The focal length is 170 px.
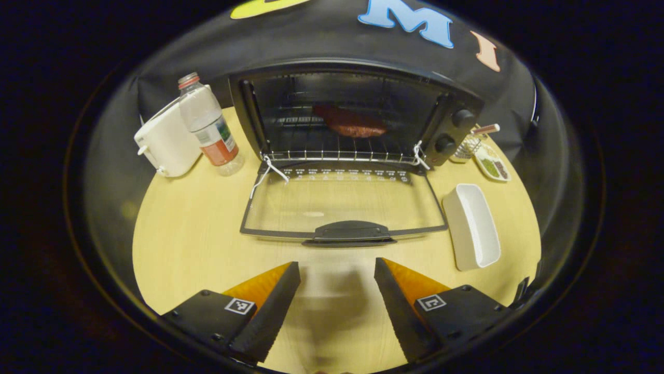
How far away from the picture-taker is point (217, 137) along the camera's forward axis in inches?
7.45

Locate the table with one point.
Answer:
(192, 239)

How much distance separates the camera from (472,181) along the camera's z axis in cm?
27.8

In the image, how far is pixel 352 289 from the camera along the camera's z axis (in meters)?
0.169

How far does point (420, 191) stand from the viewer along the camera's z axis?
0.249m

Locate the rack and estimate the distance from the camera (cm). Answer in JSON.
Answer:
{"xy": [337, 148], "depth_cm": 25.8}

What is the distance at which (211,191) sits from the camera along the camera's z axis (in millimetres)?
239

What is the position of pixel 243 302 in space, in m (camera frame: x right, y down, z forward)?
(-0.052, 0.073, 0.064)

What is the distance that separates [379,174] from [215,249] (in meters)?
0.292

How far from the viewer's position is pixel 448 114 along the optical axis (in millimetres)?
164

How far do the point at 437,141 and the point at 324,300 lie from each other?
0.298m

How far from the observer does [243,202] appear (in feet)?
0.763

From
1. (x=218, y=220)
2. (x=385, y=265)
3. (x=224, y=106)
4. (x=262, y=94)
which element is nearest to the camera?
(x=385, y=265)

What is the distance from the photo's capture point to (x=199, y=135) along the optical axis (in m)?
0.168

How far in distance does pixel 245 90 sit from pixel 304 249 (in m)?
0.236

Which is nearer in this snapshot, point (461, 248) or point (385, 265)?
point (385, 265)

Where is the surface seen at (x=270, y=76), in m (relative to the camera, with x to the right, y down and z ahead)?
(-0.068, -0.142, 0.129)

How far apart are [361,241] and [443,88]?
0.239 m

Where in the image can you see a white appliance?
[166, 140]

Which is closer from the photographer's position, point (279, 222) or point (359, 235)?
point (359, 235)
